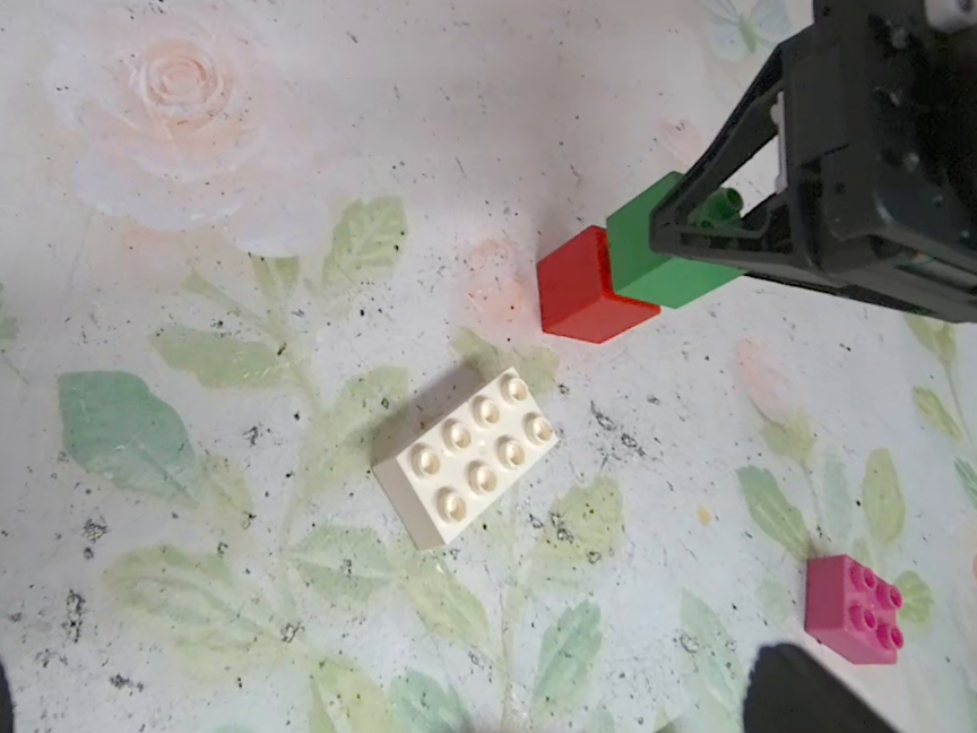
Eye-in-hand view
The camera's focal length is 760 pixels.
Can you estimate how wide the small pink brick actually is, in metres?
~0.040 metres
